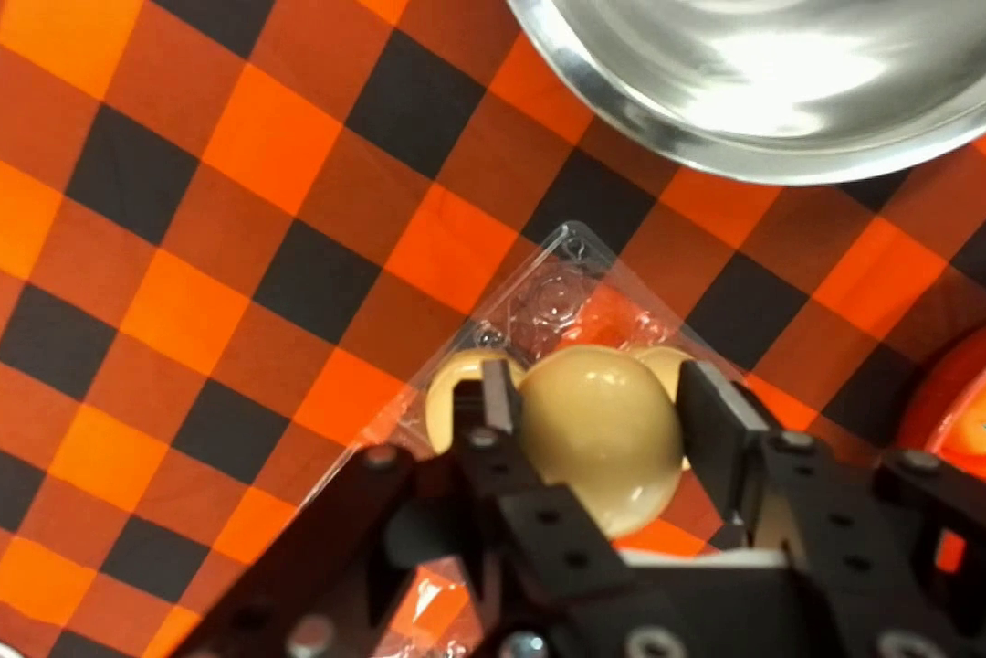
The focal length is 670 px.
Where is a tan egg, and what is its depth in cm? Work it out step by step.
Pixel: (602, 428)
Edge pixels: (549, 355), (658, 513)
Apparent size = sqrt((658 - 549)^2 + (513 - 355)^2) = 192 px
Real size: about 4.4 cm
Depth = focal length * real size / apparent size = 670 * 4.4 / 192 = 15.4 cm
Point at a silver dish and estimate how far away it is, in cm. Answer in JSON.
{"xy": [788, 92], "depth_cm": 23.2}
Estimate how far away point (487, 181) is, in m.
0.264
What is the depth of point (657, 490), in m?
0.152
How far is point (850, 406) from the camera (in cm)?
30.0
